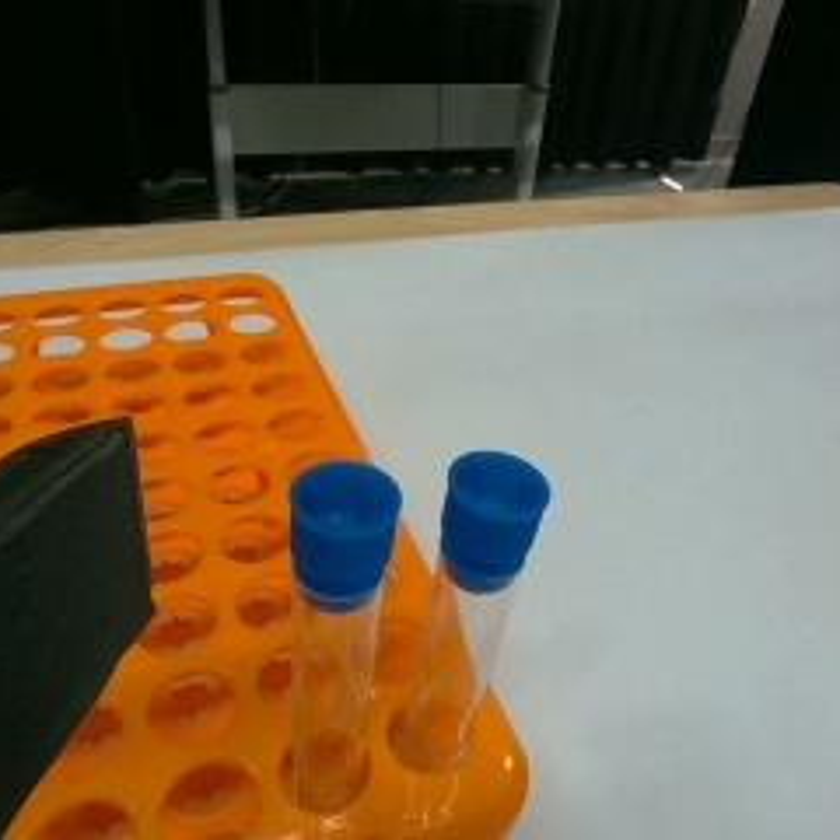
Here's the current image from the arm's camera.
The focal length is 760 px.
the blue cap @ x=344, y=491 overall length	2 centimeters
